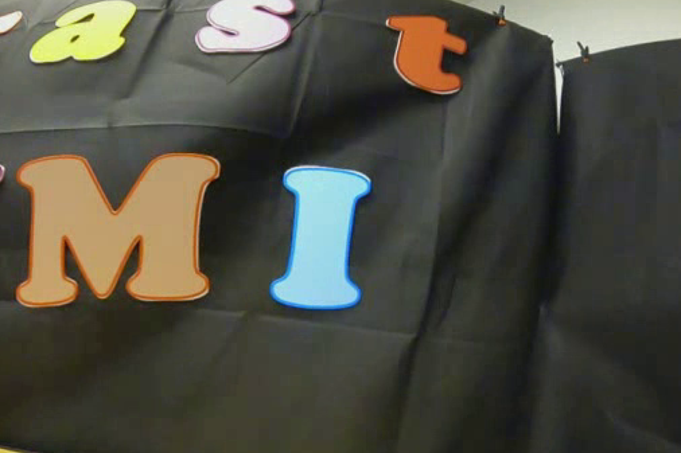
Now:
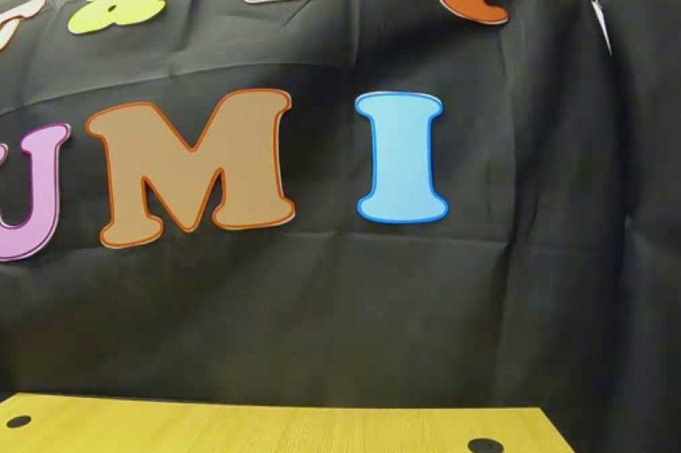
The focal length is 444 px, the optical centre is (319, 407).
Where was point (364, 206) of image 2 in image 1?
[276, 288]
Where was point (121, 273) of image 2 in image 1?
[34, 330]
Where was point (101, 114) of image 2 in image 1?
[34, 163]
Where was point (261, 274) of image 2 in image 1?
[168, 348]
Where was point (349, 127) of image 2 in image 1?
[274, 201]
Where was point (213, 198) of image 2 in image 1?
[129, 266]
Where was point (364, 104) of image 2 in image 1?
[292, 178]
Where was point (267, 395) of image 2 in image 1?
out of view
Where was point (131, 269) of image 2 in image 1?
[43, 327]
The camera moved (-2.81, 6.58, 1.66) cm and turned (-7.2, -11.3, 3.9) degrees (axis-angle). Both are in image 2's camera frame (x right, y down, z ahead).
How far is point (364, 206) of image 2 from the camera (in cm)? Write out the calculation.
In image 1: (276, 288)
Lens distortion: too large to triangulate
Estimated depth: about 68.8 cm
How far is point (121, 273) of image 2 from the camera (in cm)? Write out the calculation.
In image 1: (34, 330)
Lens distortion: too large to triangulate
Estimated depth: about 74.5 cm
